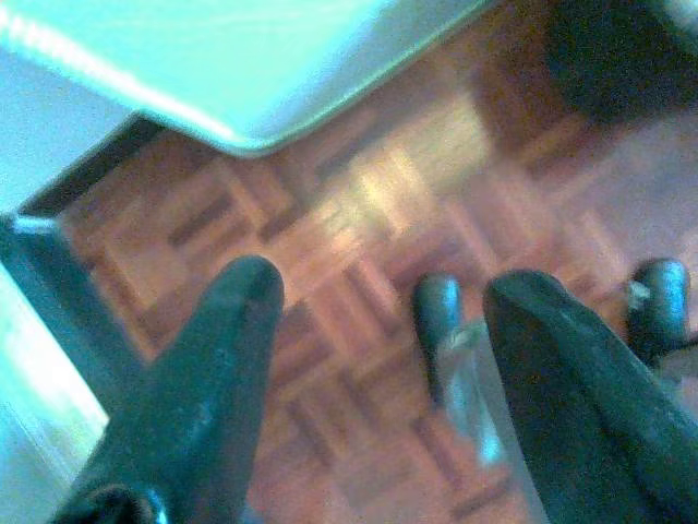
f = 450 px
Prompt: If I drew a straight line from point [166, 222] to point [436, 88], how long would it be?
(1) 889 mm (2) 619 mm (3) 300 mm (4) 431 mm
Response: 4

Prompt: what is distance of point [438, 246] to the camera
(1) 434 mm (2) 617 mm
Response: 2

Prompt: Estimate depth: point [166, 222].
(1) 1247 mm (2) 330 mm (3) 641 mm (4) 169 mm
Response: 3

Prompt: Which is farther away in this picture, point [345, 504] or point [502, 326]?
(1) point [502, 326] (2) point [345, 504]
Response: 2

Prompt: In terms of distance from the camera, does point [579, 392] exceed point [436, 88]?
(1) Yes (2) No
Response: 2

